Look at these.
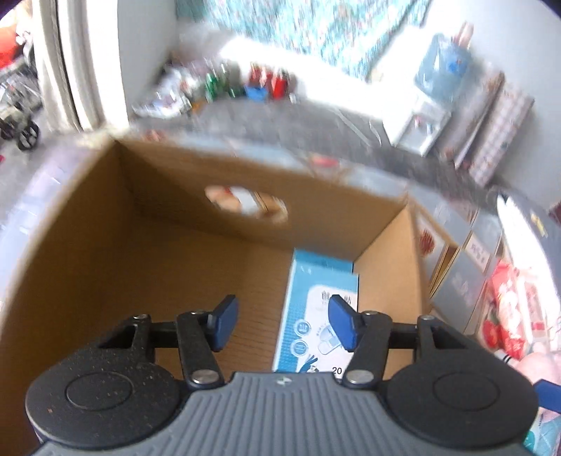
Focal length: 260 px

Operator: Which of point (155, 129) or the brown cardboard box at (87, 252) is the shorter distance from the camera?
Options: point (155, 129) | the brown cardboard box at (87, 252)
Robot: the brown cardboard box at (87, 252)
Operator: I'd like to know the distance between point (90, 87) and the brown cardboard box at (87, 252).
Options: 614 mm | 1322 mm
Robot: 1322 mm
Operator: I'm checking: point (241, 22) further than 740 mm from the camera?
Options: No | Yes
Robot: Yes
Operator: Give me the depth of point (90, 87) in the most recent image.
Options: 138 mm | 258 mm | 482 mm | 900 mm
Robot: 900 mm
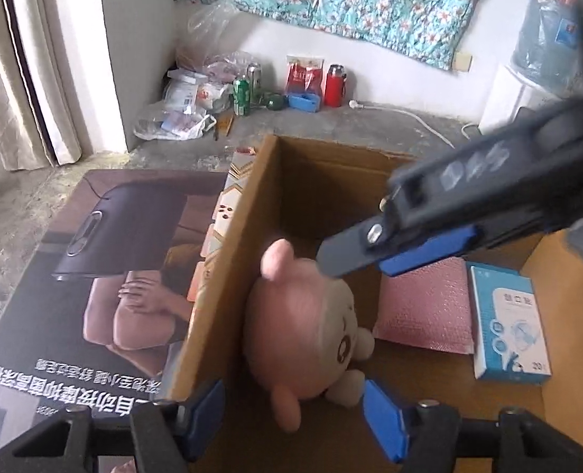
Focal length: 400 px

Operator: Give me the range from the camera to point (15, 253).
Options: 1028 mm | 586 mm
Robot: 1028 mm
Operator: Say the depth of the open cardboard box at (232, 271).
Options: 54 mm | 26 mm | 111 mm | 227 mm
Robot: 227 mm
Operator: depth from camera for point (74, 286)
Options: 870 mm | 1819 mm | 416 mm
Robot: 416 mm
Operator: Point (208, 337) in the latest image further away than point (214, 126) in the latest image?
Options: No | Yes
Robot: No
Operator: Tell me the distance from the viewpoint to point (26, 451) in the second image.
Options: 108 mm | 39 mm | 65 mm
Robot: 65 mm
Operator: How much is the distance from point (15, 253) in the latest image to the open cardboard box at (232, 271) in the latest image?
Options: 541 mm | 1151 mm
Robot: 1151 mm
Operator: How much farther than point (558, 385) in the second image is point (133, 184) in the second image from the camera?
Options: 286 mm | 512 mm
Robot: 286 mm
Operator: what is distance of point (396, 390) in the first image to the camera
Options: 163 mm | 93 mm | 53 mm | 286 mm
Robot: 53 mm
